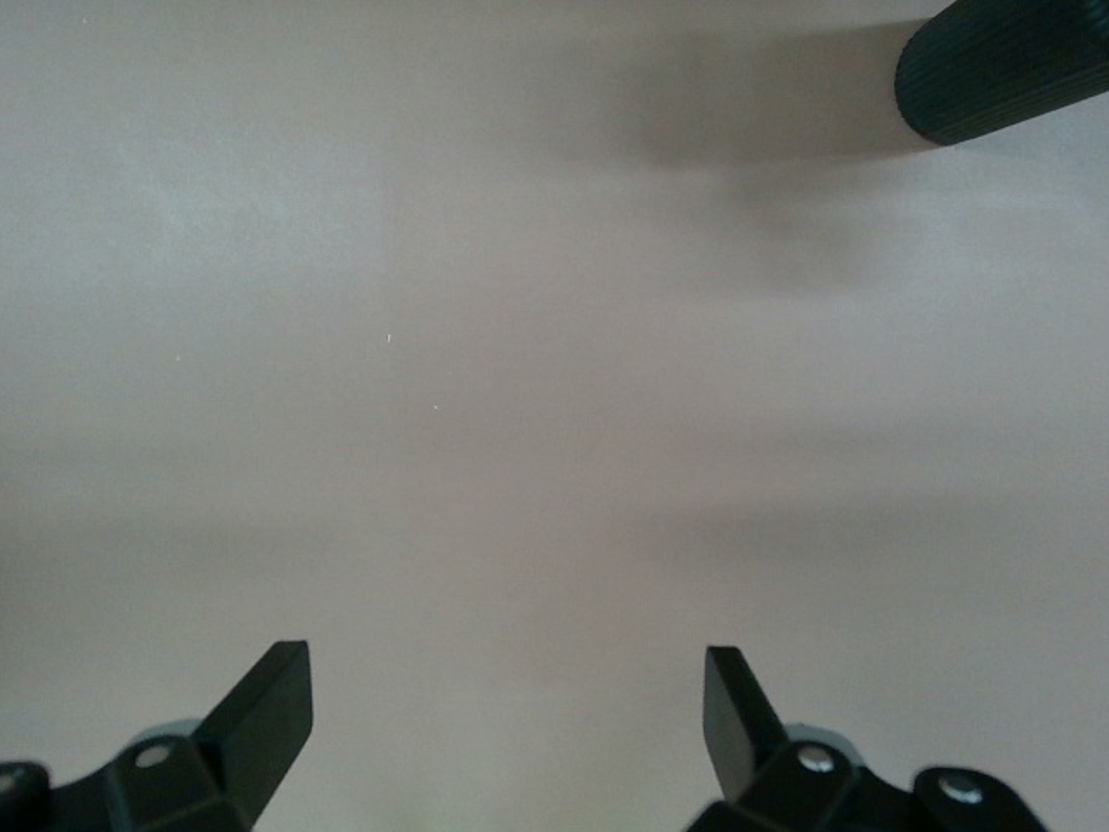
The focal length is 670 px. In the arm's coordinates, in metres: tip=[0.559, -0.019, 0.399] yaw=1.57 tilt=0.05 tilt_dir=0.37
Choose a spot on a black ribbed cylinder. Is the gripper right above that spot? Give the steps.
Black ribbed cylinder: pixel (992, 65)
Going straight down, the gripper lands at: (532, 414)
Offset right in the image ≈ 0.280 m
Offset up in the image ≈ 0.226 m
Image right, in the arm's axes = (cos(yaw), sin(yaw)) = (cos(1.57), sin(1.57)) = (0.001, 1.000)
Image up, in the arm's axes = (-sin(yaw), cos(yaw)) = (-1.000, 0.001)
Move = offset right * image right + offset up * image up = 0.280 * (0.001, 1.000) + 0.226 * (-1.000, 0.001) = (-0.226, 0.280) m
Target = tip + move = (0.559, -0.019) + (-0.226, 0.280) = (0.333, 0.261) m
Length of the move = sqrt((-0.226)^2 + 0.280^2) = 0.360 m
Lined up (within 0.02 m)? 0.360 >= 0.02, so no
